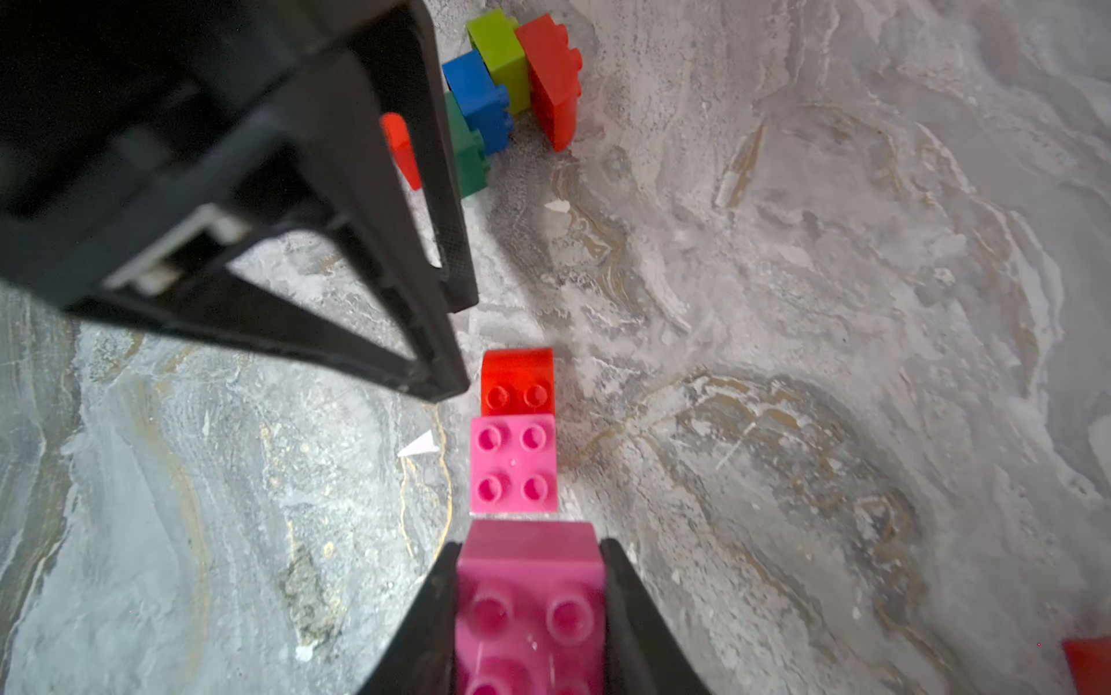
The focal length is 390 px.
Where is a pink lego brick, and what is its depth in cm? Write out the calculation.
Pixel: (511, 440)
Opposite edges: (471, 464), (556, 462)
Size in the image = sqrt((556 - 471)^2 + (464 - 462)^2) = 85 px
Physical size ≈ 3.1 cm
Distance from the camera = focal length * physical size / size in the image = 390 * 3.1 / 85 = 14.2 cm
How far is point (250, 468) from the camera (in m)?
0.189
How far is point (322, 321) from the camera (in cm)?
8.4
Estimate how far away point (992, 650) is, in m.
0.149
